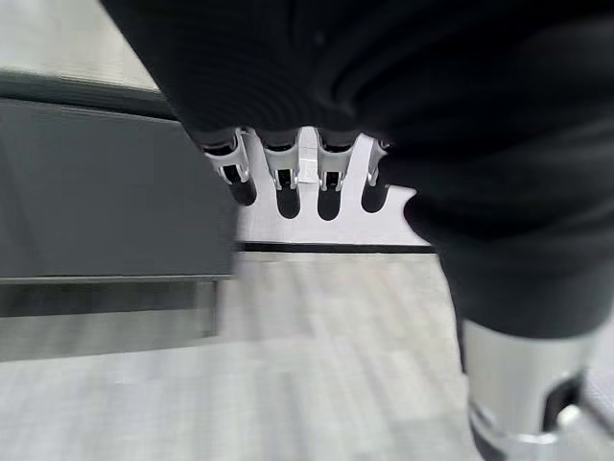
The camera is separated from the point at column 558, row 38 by 45 mm.
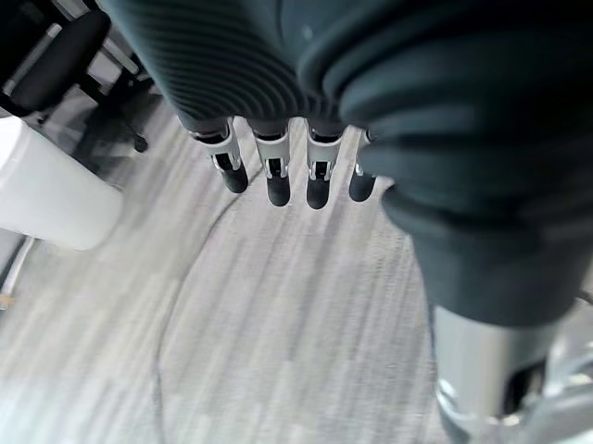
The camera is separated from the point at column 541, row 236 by 56 mm.
